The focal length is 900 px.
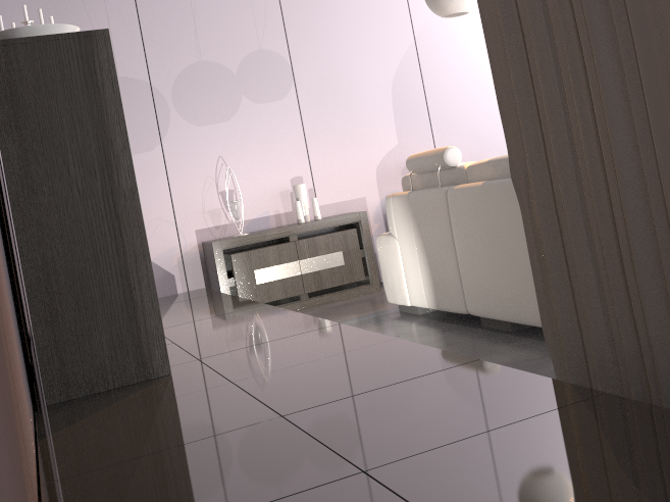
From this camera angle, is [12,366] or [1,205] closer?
[12,366]

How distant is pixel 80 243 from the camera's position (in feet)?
9.05

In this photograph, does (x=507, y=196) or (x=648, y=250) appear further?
(x=507, y=196)

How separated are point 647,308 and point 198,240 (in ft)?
15.5

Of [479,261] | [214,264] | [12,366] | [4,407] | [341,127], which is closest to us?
[4,407]

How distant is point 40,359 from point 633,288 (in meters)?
1.74

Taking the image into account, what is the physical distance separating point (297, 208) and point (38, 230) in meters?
3.51

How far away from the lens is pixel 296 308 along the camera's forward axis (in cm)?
603

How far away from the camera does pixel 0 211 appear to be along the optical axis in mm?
3187

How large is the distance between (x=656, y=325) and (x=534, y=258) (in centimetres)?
43

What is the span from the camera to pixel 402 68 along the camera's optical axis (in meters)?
6.69

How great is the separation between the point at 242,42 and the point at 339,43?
720 mm

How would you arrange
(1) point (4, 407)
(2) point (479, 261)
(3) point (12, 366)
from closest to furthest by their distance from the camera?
(1) point (4, 407) < (3) point (12, 366) < (2) point (479, 261)

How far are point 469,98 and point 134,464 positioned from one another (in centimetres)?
542

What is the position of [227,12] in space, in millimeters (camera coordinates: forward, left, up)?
(6269, 753, 1668)

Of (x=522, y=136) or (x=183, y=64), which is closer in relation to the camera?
(x=522, y=136)

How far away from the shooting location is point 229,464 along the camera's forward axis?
176 centimetres

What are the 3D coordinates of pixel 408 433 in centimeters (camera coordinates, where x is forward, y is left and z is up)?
(172, -14, -34)

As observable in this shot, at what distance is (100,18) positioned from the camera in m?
6.00

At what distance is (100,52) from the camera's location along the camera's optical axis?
9.07ft

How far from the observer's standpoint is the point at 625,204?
175 centimetres

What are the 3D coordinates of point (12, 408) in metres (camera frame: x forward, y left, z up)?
(1.42, 0.48, -0.23)

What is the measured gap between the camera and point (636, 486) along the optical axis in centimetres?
125
